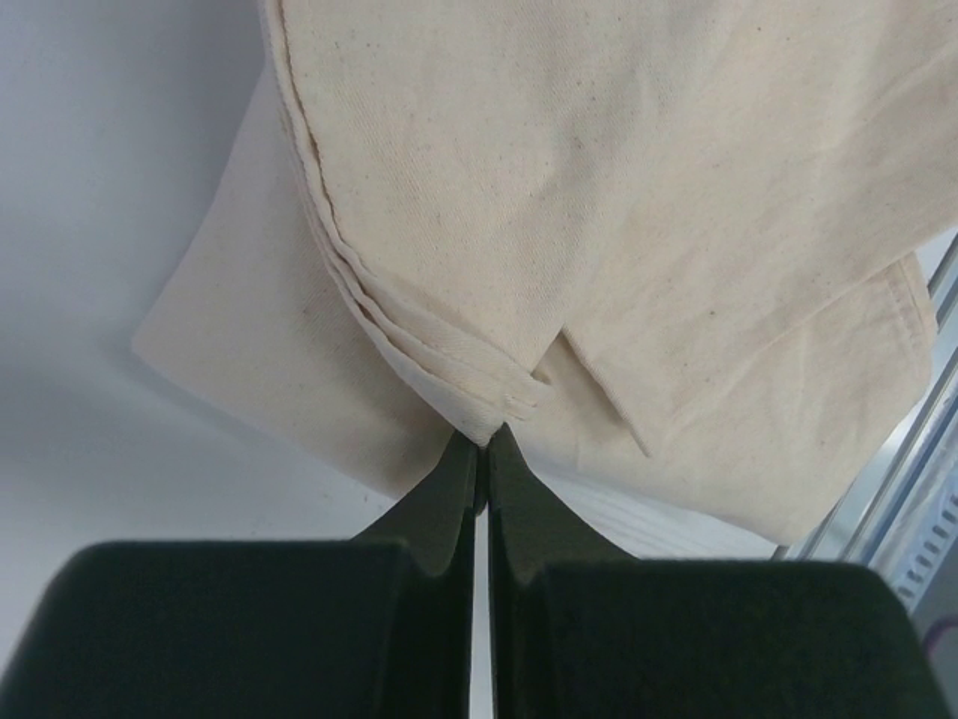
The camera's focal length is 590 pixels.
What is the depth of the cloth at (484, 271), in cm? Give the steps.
Actual size ≈ 25.9 cm
Opposite edges: (178, 271), (916, 271)
Apparent size = 916 - 178 = 738 px
Distance = focal length * actual size / apparent size = 590 * 25.9 / 738 = 20.7 cm
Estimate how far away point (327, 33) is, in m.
0.125
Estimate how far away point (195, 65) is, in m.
0.174
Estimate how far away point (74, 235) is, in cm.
17.2
